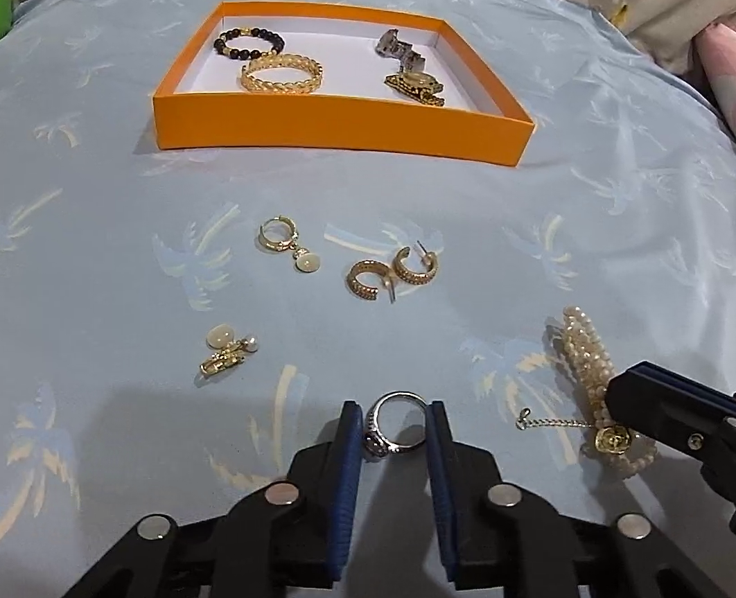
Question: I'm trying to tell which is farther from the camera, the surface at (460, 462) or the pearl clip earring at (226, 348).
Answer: the pearl clip earring at (226, 348)

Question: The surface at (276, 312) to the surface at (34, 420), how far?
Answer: 9.7 centimetres

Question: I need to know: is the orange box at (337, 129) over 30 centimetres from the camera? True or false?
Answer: false

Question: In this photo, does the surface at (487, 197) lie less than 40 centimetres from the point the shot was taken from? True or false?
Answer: true

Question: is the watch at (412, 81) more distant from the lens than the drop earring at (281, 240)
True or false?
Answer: true

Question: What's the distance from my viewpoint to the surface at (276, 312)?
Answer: 15.0 centimetres

